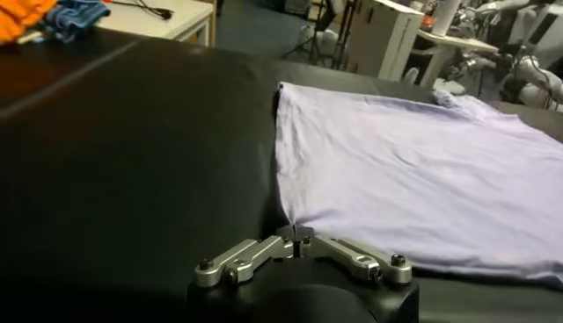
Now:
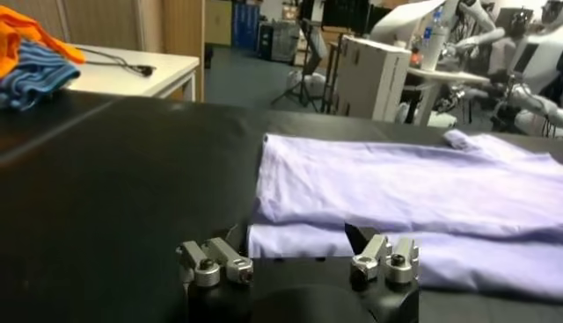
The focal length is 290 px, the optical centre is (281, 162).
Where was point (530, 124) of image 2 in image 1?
[534, 98]
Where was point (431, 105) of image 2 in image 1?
[437, 71]
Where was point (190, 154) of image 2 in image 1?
[210, 90]
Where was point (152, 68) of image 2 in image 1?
[171, 12]
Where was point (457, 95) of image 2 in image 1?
[468, 63]
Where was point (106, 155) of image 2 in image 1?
[142, 85]
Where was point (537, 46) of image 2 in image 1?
[555, 17]
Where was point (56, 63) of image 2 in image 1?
[90, 1]
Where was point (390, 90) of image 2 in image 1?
[397, 52]
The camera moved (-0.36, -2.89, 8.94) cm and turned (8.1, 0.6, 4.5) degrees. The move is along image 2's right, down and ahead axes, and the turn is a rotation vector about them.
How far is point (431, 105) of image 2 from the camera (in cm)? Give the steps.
Same point in image 1: (437, 71)
Lens distortion: small
Without the rotation = (437, 71) rotated by (-8.1, -0.6, -4.5) degrees = (422, 104)
Disparity in x = 422 - 431 = -9 px, too small to triangulate
Depth by eye ≈ 150.9 cm
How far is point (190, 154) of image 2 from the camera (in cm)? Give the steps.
Same point in image 1: (210, 90)
Lens distortion: small
Without the rotation = (210, 90) rotated by (-8.1, -0.6, -4.5) degrees = (205, 138)
Disparity in y = 138 - 154 = -16 px
Pixels from centre = 138 - 162 = -24 px
Depth = (focal length · move down - pixels from centre · move ahead) / disparity = (290 · (-2.89) - (-24) · 8.94) / (-16) = (-838.1 - (-214.56)) / (-16) = -623.54 / (-16) = 39.0 cm
